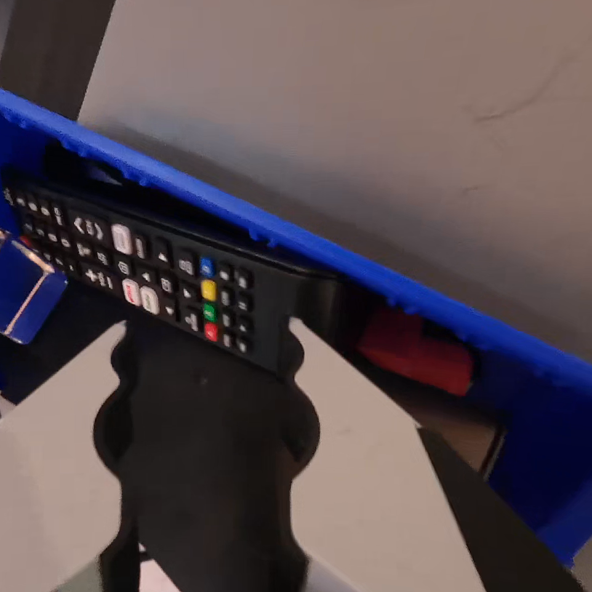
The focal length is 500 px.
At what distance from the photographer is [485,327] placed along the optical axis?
0.127 meters

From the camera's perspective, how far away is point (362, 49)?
22.3 cm

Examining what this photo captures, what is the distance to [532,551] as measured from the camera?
7.3 centimetres

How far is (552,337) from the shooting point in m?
0.230

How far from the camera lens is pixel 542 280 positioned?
0.227m

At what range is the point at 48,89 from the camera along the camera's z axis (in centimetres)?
23.9

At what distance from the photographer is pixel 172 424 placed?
0.184m

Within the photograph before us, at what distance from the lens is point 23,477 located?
71 millimetres
